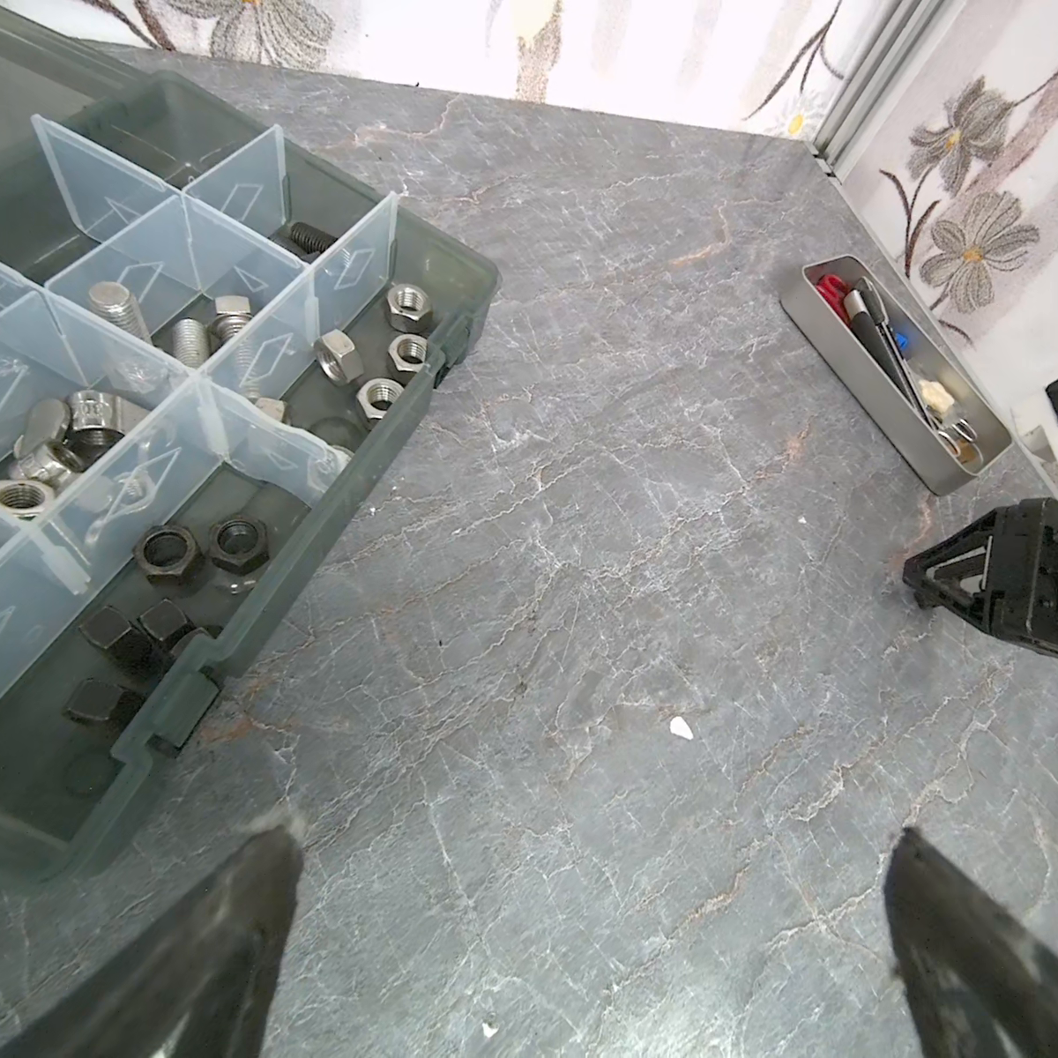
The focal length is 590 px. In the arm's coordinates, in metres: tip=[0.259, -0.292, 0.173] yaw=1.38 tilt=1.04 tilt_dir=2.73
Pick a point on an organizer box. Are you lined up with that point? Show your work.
Organizer box: at (312, 548)
Where the gripper would land if lowered straight down: (432, 883)
Gap right in the picture: about -0.066 m
Gap up in the picture: about 0.108 m
Picture right, in the arm's axes = (cos(yaw), sin(yaw)) = (cos(1.38), sin(1.38)) = (0.190, 0.982)
Picture up, in the arm's axes = (-sin(yaw), cos(yaw)) = (-0.982, 0.190)
Move = gap right * picture right + gap up * picture up = -0.066 * (0.190, 0.982) + 0.108 * (-0.982, 0.190) = (-0.119, -0.044) m
Target = tip + move = (0.259, -0.292) + (-0.119, -0.044) = (0.140, -0.336) m
Distance to move = sqrt((-0.119)^2 + (-0.044)^2) = 0.127 m
Lined up (within 0.02 m)? 0.127 >= 0.02, so no
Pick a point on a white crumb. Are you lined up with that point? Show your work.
White crumb: at (678, 729)
Where the gripper would land if lowered straight down: (432, 883)
Gap right in the picture: about 0.110 m
Gap up in the picture: about 0.062 m
Picture right, in the arm's axes = (cos(yaw), sin(yaw)) = (cos(1.38), sin(1.38)) = (0.190, 0.982)
Picture up, in the arm's axes = (-sin(yaw), cos(yaw)) = (-0.982, 0.190)
Move = gap right * picture right + gap up * picture up = 0.110 * (0.190, 0.982) + 0.062 * (-0.982, 0.190) = (-0.040, 0.120) m
Target = tip + move = (0.259, -0.292) + (-0.040, 0.120) = (0.219, -0.172) m
Distance to move = sqrt((-0.040)^2 + 0.120^2) = 0.126 m
Lined up (within 0.02 m)? 0.126 >= 0.02, so no
